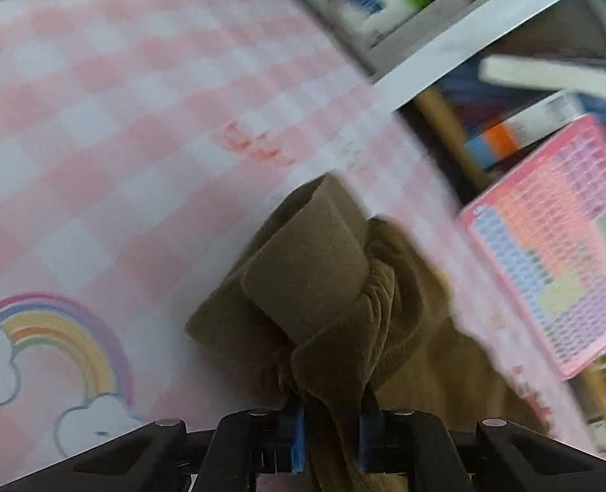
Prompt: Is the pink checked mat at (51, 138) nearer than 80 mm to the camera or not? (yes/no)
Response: No

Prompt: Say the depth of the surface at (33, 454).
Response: 107 mm

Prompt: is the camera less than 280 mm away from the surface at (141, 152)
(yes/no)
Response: Yes

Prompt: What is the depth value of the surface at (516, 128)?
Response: 431 mm

